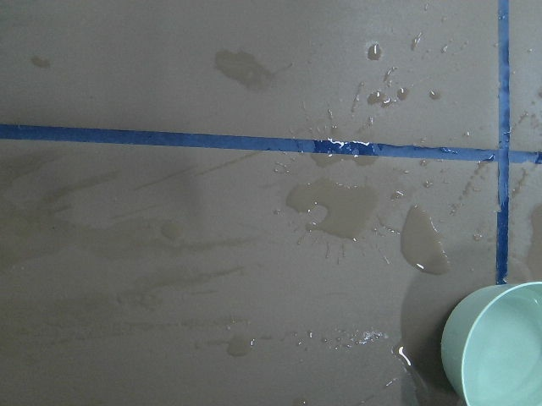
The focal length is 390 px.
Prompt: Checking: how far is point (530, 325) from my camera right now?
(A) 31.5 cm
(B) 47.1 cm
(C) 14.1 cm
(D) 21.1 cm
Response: A

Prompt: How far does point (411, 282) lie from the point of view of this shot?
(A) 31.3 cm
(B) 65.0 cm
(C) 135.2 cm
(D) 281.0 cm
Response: A

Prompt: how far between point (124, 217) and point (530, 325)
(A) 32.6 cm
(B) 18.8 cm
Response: A

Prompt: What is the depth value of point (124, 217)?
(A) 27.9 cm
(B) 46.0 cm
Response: A

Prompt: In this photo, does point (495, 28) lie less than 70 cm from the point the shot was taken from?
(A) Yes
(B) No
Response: A

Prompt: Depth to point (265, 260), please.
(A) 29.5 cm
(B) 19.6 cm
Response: A

